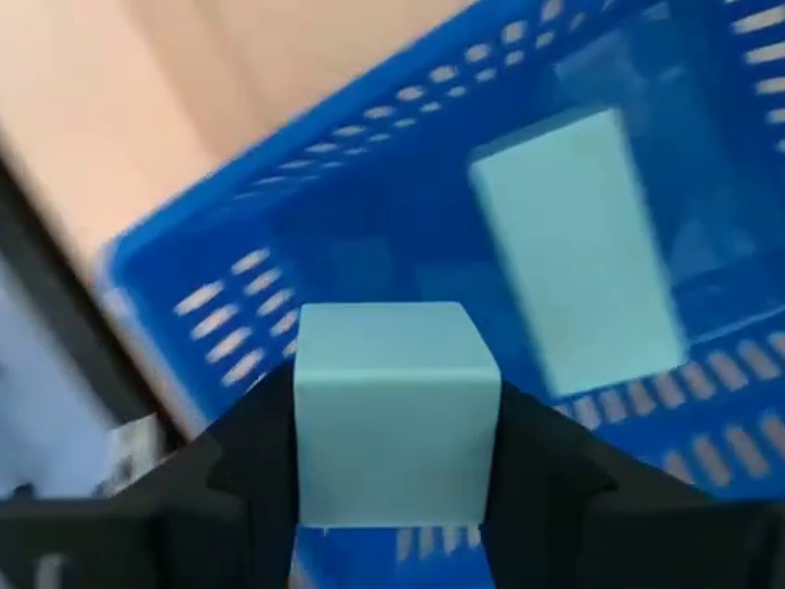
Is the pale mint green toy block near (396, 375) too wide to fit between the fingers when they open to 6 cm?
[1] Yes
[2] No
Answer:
2
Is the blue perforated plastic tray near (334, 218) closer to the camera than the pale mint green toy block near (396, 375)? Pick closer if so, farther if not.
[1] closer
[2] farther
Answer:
2
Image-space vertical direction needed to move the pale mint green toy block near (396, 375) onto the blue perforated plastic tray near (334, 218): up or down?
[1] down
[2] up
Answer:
2
